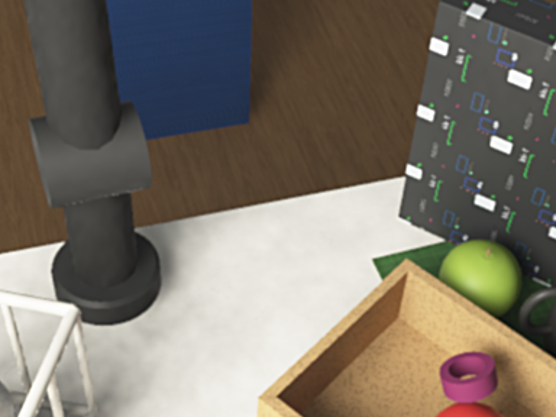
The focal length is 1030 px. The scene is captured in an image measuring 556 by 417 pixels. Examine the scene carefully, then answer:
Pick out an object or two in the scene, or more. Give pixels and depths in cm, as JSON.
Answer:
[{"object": "box", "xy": [535, 125], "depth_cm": 89.4}]

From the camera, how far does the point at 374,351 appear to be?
3.135ft

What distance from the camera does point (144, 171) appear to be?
85.1cm

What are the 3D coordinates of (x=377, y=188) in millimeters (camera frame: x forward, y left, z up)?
(1100, -106, 21)

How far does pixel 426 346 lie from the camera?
3.152 ft

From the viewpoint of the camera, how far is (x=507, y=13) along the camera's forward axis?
858mm

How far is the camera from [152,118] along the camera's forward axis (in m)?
2.352

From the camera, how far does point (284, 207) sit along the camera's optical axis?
1.077 metres

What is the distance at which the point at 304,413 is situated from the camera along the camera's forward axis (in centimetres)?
90.9

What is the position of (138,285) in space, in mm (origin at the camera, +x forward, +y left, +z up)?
(958, 126, -71)

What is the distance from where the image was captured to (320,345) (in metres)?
0.871
